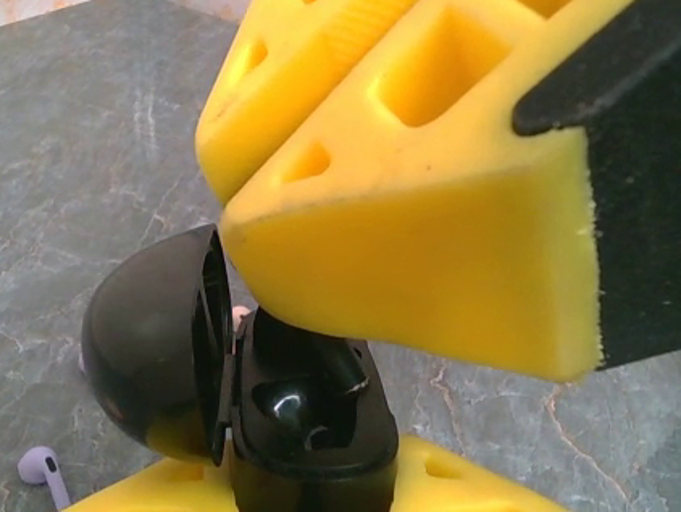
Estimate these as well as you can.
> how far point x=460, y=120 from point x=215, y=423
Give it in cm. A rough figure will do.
roughly 5 cm
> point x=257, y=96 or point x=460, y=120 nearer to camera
point x=460, y=120
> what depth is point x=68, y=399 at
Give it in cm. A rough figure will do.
roughly 31 cm
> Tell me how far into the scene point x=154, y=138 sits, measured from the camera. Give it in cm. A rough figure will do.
roughly 52 cm
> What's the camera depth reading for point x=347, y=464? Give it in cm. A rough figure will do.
roughly 8 cm
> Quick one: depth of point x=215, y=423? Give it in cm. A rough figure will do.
roughly 8 cm
